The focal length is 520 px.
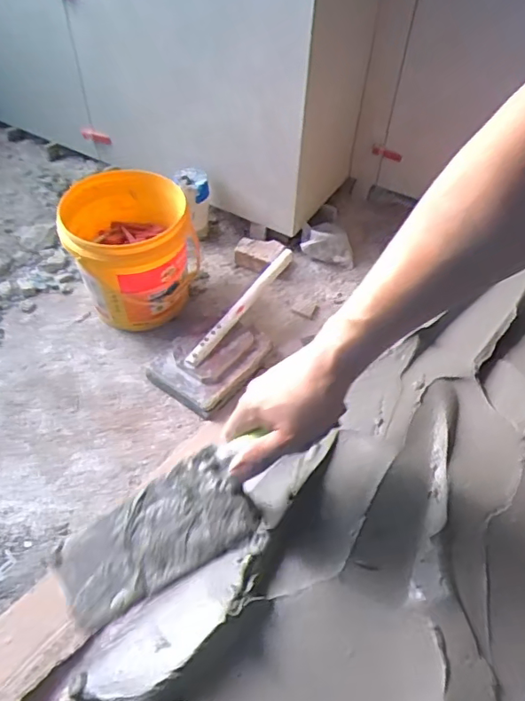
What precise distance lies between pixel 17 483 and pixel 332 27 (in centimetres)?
104.4

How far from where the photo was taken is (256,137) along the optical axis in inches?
55.81

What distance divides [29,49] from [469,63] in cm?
100.7

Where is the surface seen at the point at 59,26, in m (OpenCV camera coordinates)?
(-0.421, -0.673, 1.088)

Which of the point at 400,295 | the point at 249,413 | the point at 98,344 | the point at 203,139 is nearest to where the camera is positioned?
the point at 400,295

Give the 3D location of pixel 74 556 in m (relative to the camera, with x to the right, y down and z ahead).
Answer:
(-0.171, 0.187, 0.476)

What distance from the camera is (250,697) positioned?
15.94 inches

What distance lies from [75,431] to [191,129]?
32.73 inches

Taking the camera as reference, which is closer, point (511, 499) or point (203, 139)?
point (511, 499)

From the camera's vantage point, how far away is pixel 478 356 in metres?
0.600

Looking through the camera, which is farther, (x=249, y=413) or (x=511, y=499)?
(x=511, y=499)

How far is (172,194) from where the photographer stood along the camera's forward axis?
1064mm

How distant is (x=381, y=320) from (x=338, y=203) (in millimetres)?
1006

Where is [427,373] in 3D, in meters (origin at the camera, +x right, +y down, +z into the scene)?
(0.186, 0.026, 0.592)

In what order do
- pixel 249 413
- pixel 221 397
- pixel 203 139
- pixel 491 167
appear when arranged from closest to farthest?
pixel 491 167
pixel 249 413
pixel 221 397
pixel 203 139

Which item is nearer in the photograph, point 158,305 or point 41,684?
point 41,684

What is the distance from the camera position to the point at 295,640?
429 mm

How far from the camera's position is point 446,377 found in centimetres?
58.9

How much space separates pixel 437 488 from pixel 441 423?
77mm

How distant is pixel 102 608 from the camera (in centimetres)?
45.0

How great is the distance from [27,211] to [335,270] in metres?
0.765

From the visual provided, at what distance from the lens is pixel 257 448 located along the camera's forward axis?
0.429 meters

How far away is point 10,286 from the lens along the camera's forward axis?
1140mm
